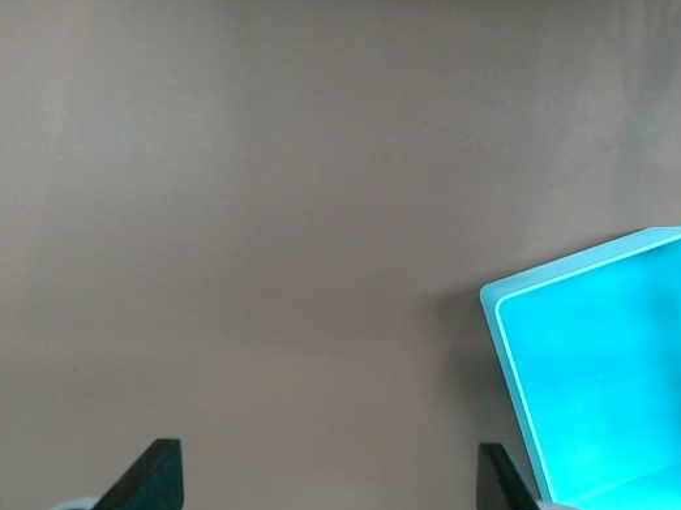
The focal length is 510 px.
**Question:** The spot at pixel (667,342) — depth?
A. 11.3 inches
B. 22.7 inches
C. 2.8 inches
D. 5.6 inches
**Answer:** B.

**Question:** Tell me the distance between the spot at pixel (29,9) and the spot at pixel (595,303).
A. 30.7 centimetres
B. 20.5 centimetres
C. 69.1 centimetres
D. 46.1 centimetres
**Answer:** C.

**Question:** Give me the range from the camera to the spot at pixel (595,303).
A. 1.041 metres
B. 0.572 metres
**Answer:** B.

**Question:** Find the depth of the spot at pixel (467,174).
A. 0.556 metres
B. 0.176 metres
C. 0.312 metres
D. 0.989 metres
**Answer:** A.

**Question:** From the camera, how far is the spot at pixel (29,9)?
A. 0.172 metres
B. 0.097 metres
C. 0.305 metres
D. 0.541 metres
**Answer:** D.

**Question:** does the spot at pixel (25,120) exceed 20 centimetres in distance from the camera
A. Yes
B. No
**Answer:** A.

